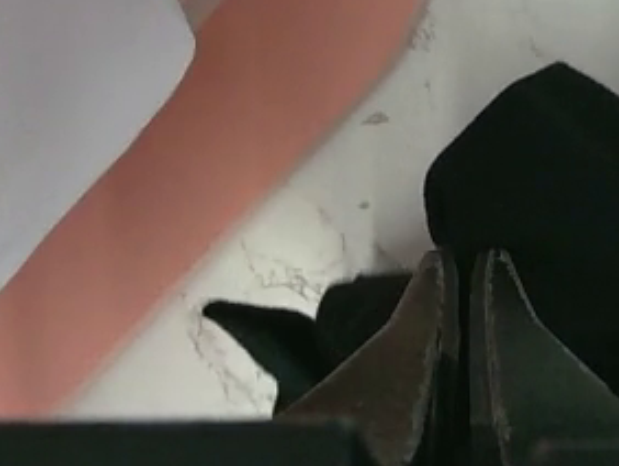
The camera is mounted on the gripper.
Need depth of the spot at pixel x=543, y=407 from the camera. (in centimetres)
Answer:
7.9 centimetres
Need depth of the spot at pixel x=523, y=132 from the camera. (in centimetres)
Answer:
33.5 centimetres
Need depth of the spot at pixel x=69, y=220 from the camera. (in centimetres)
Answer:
39.0 centimetres
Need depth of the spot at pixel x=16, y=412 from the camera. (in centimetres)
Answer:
40.5 centimetres
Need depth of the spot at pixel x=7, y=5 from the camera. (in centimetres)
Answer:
19.7 centimetres
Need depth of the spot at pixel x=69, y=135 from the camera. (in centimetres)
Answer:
19.5 centimetres
